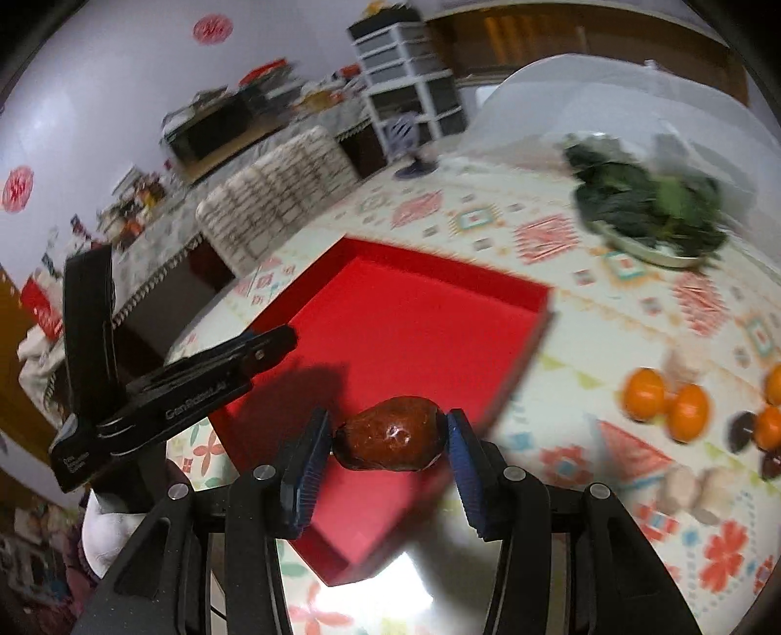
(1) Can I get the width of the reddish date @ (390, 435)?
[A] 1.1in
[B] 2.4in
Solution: A
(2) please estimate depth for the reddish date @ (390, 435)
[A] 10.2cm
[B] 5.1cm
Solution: A
